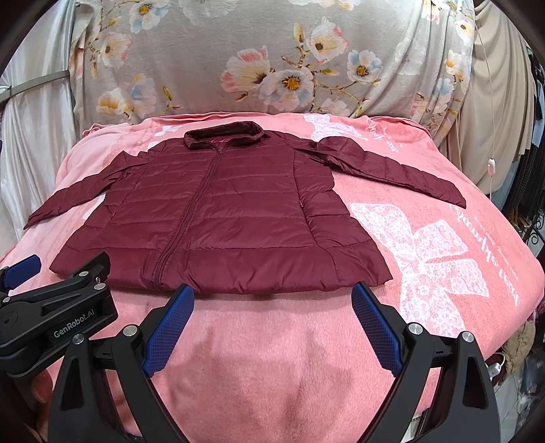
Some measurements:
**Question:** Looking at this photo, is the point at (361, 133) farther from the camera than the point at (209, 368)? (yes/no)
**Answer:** yes

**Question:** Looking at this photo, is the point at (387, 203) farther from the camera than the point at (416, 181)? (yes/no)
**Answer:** no

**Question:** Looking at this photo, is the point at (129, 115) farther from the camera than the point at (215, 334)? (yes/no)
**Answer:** yes

